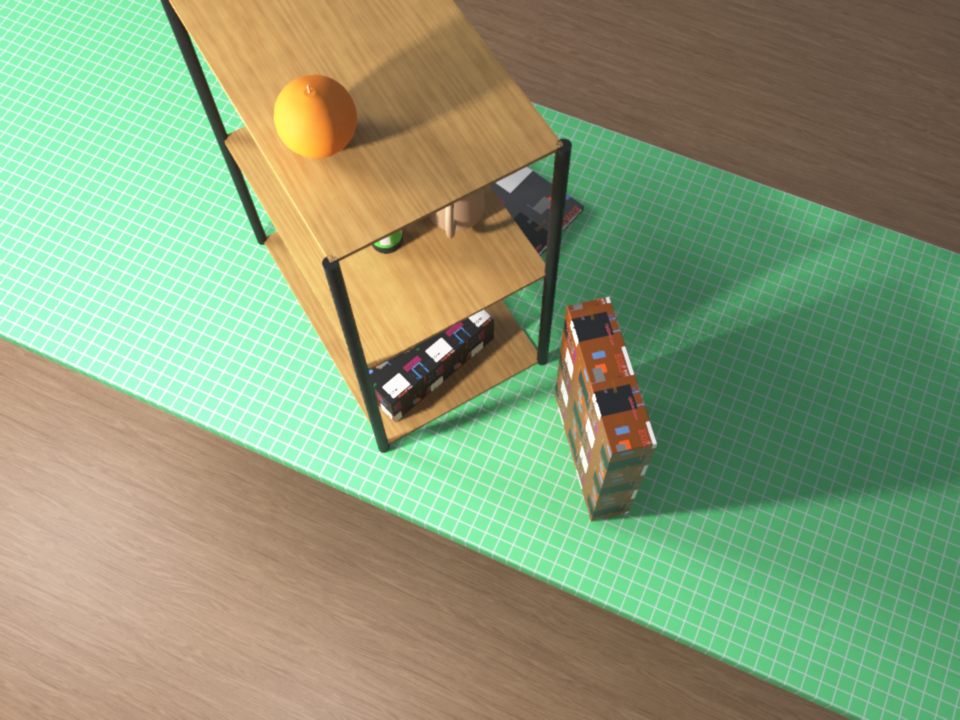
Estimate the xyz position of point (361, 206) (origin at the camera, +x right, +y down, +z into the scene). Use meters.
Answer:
(-0.121, -0.157, 1.046)

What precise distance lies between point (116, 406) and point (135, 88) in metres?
0.990

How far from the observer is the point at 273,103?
3.617 feet

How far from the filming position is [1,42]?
1.845 m

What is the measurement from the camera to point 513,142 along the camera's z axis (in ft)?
3.533

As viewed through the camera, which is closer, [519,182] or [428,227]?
[428,227]

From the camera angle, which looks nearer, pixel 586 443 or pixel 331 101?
pixel 331 101

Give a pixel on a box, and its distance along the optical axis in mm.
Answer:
[429, 364], 1485 mm

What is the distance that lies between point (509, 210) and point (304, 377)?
0.428 m

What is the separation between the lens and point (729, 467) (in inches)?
58.72

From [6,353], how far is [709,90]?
2032 mm

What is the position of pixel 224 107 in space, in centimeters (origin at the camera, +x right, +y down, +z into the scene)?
(-44.4, -43.9, 177.8)

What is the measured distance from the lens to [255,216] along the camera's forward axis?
62.50 inches

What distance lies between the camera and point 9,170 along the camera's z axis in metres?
1.728

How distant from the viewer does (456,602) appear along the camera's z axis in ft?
7.615

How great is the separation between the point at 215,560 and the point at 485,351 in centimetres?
112.0

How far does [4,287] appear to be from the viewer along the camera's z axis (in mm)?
1633
